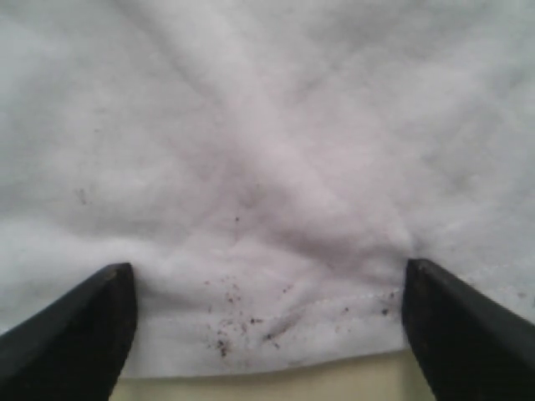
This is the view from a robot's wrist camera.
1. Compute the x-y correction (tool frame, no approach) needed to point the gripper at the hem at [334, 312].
right 1.9 centimetres, down 0.7 centimetres
